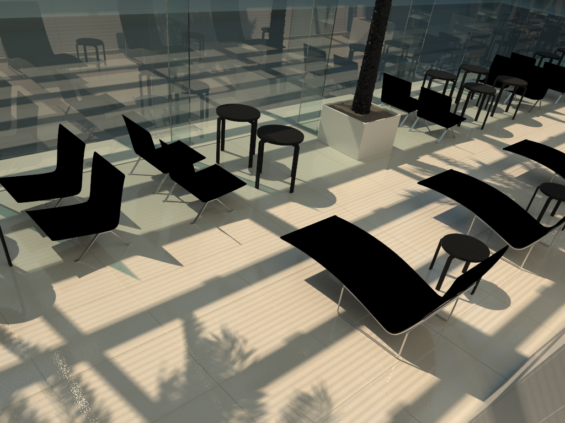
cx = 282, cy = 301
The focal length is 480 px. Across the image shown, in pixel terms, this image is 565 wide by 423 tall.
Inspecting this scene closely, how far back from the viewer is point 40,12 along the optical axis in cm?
553

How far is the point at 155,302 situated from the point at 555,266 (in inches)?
204

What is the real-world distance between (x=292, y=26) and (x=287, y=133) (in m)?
2.46

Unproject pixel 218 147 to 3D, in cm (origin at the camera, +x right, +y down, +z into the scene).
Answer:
(-100, -238, 748)

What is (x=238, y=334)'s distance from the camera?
4754 millimetres

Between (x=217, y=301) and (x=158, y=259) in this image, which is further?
(x=158, y=259)

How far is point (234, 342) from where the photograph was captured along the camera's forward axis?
466 centimetres

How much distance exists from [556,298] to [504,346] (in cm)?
136

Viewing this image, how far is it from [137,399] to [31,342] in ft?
3.94

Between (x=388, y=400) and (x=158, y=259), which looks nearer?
(x=388, y=400)

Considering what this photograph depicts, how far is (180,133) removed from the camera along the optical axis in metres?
7.38

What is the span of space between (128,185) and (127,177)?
254 mm

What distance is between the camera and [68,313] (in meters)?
4.71

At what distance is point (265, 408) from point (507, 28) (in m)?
13.4

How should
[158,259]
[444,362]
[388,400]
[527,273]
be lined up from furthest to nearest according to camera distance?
[527,273] > [158,259] > [444,362] > [388,400]

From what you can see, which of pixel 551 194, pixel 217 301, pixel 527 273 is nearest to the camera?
pixel 217 301

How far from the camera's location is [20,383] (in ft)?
13.2

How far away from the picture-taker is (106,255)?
5498mm

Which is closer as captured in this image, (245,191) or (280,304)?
(280,304)

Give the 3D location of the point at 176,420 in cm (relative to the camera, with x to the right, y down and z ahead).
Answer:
(-86, 98, 391)

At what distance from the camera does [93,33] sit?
19.8ft

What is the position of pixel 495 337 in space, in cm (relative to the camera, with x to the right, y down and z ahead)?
(228, 39, 516)

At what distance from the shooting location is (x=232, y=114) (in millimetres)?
7251
